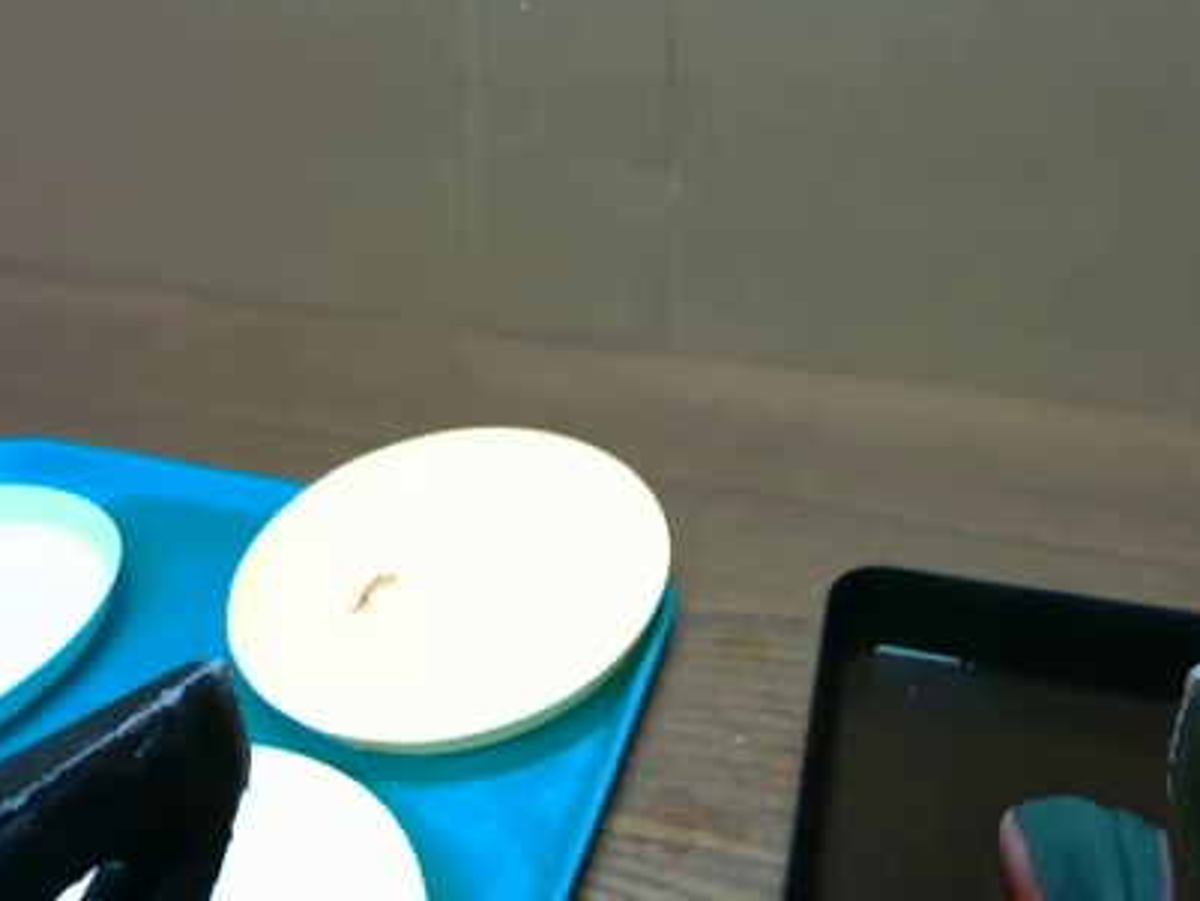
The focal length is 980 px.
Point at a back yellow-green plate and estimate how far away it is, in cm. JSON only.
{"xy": [453, 585], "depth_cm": 44.0}
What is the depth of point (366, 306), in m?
0.741
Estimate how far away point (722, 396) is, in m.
0.635
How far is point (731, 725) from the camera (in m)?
0.385
